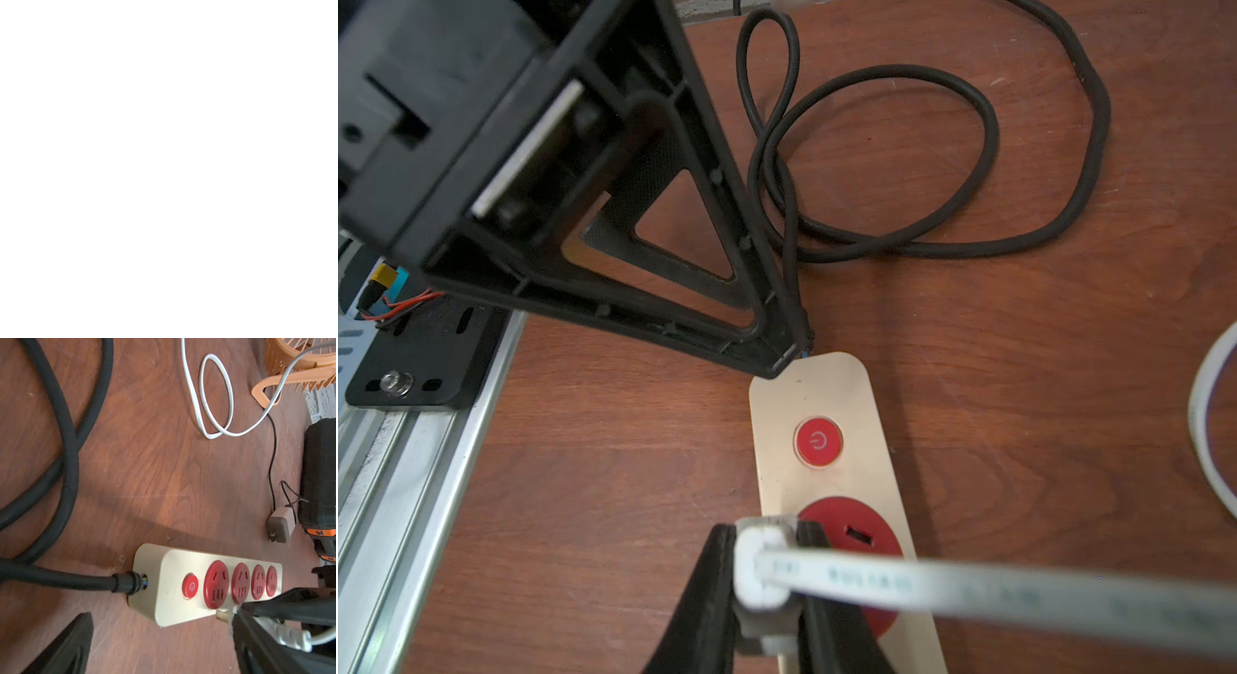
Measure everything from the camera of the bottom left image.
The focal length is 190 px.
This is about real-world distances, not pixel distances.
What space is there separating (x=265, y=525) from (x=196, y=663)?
0.212 metres

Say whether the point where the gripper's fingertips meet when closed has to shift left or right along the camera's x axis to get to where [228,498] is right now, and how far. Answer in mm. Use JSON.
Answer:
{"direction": "right", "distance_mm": 72}

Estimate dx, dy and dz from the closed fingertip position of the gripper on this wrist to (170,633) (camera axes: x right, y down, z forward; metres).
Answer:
(0.003, 0.046, 0.059)

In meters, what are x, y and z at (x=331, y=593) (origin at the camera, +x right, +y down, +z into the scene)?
(0.142, 0.071, 0.164)

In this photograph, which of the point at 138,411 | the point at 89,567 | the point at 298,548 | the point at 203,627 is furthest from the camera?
the point at 298,548

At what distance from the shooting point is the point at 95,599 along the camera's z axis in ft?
0.364

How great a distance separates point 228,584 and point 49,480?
0.150 meters

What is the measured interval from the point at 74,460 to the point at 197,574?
0.102m

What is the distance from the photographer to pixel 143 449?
5.37 inches

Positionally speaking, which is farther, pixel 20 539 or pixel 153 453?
pixel 153 453

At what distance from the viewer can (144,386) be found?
138 mm

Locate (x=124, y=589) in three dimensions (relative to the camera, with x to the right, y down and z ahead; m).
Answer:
(-0.024, 0.042, 0.100)

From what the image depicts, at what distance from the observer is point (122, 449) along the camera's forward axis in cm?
12.5

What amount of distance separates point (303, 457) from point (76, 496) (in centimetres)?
57.3

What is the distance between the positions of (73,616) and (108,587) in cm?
2.9

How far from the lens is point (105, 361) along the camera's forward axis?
0.367ft

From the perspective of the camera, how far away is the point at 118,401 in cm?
12.3

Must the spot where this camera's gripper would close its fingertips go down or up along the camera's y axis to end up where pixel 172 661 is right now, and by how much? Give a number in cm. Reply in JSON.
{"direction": "down", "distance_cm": 6.9}

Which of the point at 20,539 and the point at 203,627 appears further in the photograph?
the point at 203,627

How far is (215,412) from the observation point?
0.674ft

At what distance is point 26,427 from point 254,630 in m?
0.132

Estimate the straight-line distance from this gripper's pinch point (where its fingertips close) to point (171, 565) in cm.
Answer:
2.8

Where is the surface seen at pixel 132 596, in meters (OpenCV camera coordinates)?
(-0.023, 0.055, 0.120)

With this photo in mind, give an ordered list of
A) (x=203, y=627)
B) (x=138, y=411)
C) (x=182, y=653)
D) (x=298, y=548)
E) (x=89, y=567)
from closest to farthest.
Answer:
(x=89, y=567) → (x=138, y=411) → (x=182, y=653) → (x=203, y=627) → (x=298, y=548)

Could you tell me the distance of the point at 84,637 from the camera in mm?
84

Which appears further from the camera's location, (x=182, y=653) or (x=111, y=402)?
(x=182, y=653)

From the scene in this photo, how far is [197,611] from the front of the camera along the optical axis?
0.131 meters
